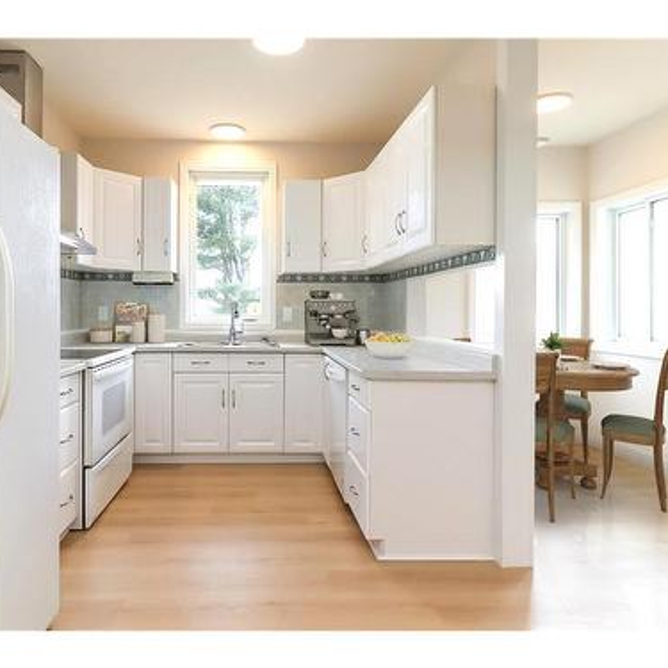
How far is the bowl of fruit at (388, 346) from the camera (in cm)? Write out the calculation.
Opposite edges: (364, 342), (410, 346)
True span ~ 26.5 cm
Span in pixels = sqrt((410 - 364)**2 + (346 - 342)**2) = 46 px
Focal length ~ 510 px
Distance = focal length * true span / span in pixels = 510 * 26.5 / 46 = 293.8 cm
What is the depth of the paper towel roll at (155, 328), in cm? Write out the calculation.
Opposite edges: (156, 313), (156, 343)
True span ~ 25.3 cm
Span in pixels = 343 - 313 = 30 px
Distance = focal length * true span / span in pixels = 510 * 25.3 / 30 = 430.1 cm
